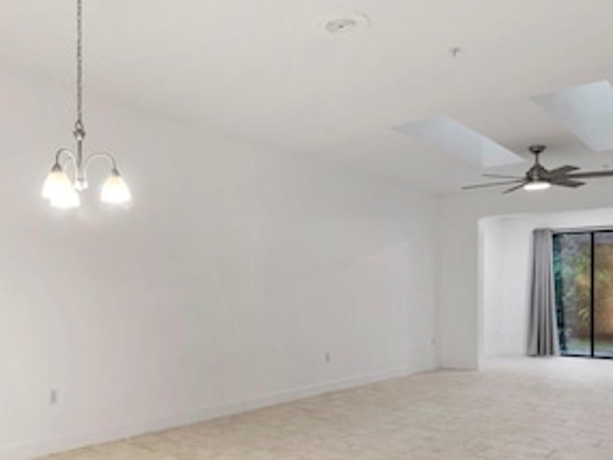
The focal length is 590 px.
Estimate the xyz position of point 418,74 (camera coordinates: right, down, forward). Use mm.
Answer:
(791, -1127, 4663)

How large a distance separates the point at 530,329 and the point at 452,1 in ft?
32.0

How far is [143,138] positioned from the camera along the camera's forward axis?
5236mm

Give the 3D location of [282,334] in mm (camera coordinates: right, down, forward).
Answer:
(-298, 1206, 6643)

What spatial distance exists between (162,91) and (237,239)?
6.17ft

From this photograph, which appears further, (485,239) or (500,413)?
(485,239)

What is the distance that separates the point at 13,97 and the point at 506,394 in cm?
633

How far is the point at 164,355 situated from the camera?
5237mm

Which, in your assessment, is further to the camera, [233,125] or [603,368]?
[603,368]

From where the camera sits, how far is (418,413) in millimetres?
6122

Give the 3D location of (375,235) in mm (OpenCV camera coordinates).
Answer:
(909, 116, 8483)

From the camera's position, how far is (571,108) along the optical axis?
238 inches

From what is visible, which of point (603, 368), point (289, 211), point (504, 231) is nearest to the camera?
point (289, 211)

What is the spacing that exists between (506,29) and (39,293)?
3.68m

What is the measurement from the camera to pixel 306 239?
23.4 feet

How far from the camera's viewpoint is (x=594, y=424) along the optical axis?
227 inches

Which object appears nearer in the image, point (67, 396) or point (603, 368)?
point (67, 396)

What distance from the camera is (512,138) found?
6.76 metres

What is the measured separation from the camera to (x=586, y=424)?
18.9 ft

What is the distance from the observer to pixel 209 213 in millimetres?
5849

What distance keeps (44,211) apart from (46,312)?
779 mm

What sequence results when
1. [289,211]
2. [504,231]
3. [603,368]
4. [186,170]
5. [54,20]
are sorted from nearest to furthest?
[54,20]
[186,170]
[289,211]
[603,368]
[504,231]

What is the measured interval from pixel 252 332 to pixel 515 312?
757 centimetres
